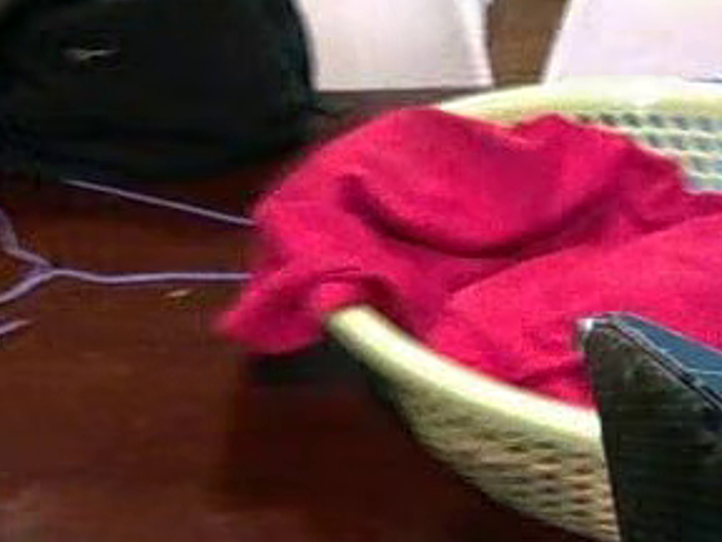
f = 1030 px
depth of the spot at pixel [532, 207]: 50.8 centimeters
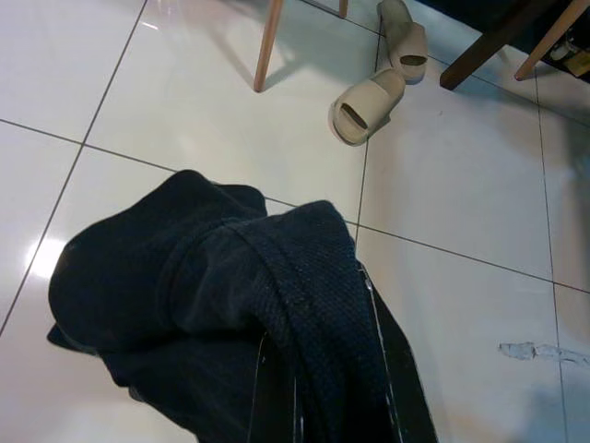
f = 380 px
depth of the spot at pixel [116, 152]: 74.8 centimeters
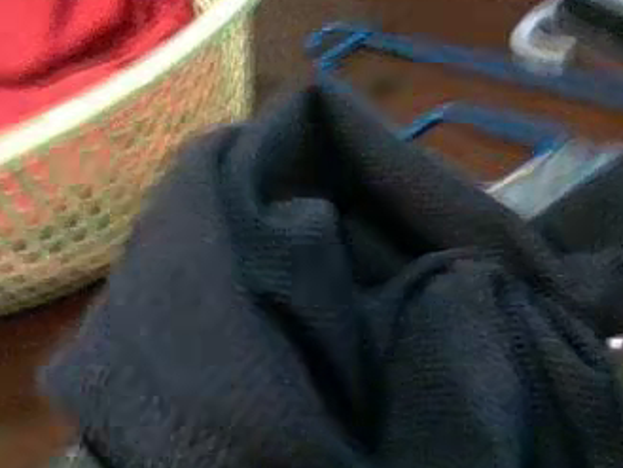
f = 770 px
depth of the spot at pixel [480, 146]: 27.5 centimeters
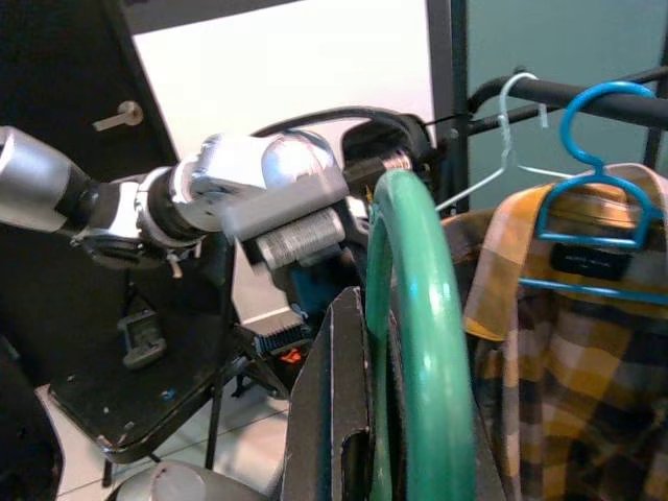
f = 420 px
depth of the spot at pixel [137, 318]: 107.4 centimeters
